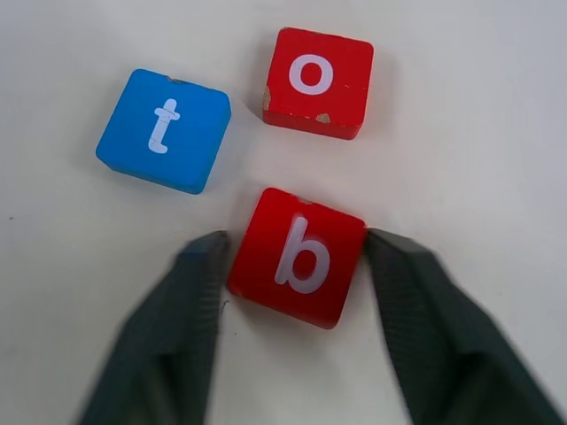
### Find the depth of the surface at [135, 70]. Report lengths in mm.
109 millimetres.

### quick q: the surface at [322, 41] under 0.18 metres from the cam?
Yes.

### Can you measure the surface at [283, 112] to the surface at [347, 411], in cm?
8.8 centimetres.

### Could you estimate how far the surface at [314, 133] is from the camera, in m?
0.116 metres.

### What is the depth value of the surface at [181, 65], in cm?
12.2 centimetres.

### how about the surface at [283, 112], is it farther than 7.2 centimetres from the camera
Yes.

